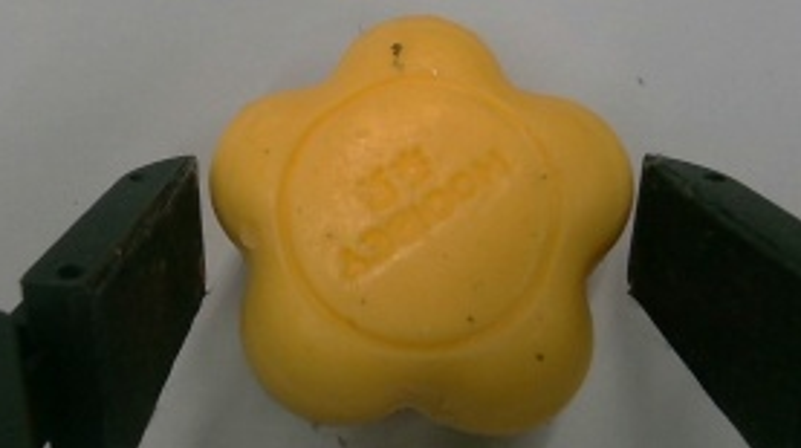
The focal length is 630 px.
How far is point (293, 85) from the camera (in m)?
0.131
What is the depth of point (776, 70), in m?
0.123
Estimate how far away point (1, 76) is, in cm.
13.8
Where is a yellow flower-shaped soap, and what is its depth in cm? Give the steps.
Location: (420, 186)
Endpoints: (405, 406), (434, 17)
Apparent size = √((434 - 405)² + (406 - 17)²) = 390 px
Actual size ≈ 5.7 cm
Depth = focal length × actual size / apparent size = 630 × 5.7 / 390 = 9.2 cm
